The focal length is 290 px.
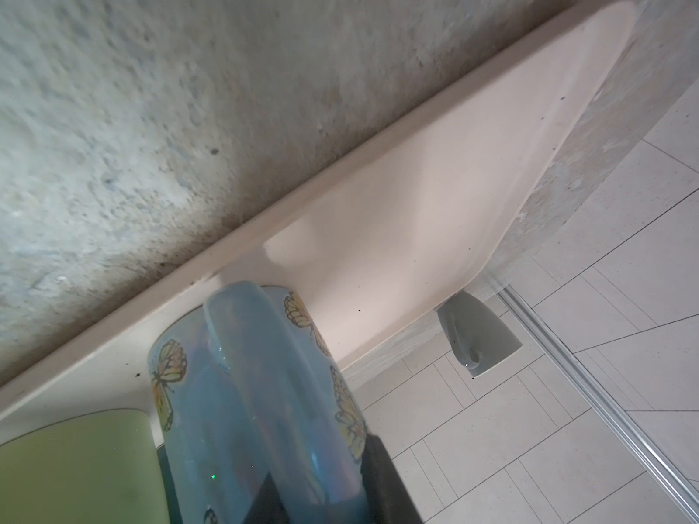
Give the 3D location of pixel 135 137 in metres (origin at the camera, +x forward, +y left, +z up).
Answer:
(0.066, 0.050, 0.027)

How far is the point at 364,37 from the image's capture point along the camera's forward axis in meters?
0.082

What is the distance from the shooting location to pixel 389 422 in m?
0.730

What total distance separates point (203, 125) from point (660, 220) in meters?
0.563

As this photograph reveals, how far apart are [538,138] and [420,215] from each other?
79 millimetres

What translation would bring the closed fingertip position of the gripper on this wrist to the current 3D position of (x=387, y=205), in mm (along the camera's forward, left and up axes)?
(54, -25, 81)

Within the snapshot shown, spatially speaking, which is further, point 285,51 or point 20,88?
point 285,51

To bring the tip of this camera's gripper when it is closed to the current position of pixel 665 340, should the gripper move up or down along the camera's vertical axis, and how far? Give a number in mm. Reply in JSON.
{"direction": "down", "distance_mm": 62}

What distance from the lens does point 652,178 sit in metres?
0.405

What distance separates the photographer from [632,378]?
600 millimetres

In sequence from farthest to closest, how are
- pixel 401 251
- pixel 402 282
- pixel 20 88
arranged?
pixel 402 282 > pixel 401 251 > pixel 20 88

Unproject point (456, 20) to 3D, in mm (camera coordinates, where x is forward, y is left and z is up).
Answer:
(95, -32, 68)

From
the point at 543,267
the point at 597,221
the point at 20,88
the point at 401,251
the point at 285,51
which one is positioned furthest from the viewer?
the point at 543,267

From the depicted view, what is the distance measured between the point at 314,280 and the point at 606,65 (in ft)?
0.514

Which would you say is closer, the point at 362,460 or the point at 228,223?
the point at 362,460

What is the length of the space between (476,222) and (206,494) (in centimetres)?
23.2

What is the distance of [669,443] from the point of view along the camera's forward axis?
0.599 meters

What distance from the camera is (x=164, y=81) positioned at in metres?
0.062

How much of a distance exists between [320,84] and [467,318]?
16.31 inches

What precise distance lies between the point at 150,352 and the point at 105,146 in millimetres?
86

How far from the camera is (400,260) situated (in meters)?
0.211

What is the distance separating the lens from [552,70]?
0.453 ft

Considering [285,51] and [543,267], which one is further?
[543,267]

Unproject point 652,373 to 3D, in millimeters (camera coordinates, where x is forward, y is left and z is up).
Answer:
(554, -537, -186)

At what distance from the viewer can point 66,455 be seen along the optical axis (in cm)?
11.8

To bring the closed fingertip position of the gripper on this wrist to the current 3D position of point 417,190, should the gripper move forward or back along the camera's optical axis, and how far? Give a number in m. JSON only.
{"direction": "forward", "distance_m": 0.058}

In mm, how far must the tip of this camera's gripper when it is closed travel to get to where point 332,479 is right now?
28
